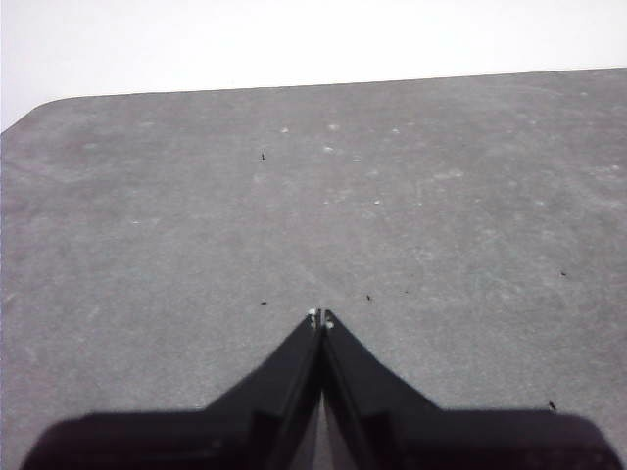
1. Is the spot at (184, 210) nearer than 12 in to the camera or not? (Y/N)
N
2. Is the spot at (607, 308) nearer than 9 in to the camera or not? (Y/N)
N
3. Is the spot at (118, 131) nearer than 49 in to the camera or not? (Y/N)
Y
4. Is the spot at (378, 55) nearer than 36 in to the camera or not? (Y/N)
Y
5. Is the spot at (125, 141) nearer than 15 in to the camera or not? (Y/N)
N
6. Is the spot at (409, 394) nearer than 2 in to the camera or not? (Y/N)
N
